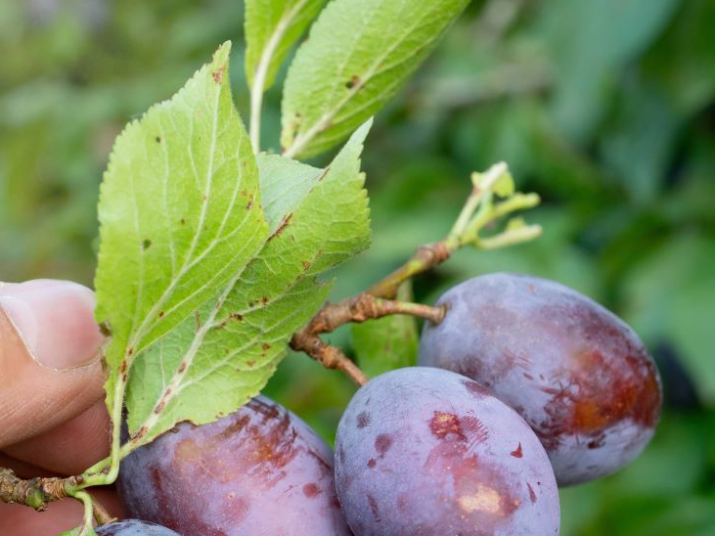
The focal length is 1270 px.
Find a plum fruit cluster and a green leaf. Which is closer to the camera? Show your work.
Plum fruit cluster: pixel (331, 516), depth ≈ 18.8 cm
Green leaf: pixel (174, 216), depth ≈ 16.8 cm
Compare the depths: 16.8 < 18.8
Closer to the camera: green leaf
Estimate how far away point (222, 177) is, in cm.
16.7
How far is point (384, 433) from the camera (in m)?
0.177
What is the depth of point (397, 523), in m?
0.175
